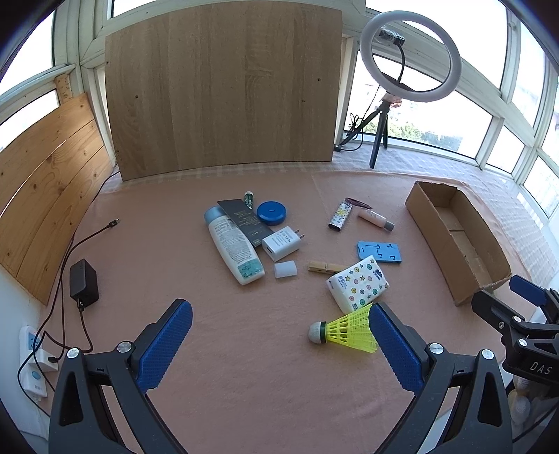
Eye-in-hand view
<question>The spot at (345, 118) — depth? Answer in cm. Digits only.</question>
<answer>52.3</answer>
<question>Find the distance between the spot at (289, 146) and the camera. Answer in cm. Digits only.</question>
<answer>47.7</answer>
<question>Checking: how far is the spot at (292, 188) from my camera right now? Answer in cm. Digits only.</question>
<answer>43.0</answer>
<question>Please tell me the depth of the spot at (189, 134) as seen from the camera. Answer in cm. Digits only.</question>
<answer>41.7</answer>
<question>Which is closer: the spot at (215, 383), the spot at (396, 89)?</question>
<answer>spot at (215, 383)</answer>
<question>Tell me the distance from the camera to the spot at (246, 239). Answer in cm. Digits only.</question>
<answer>31.0</answer>
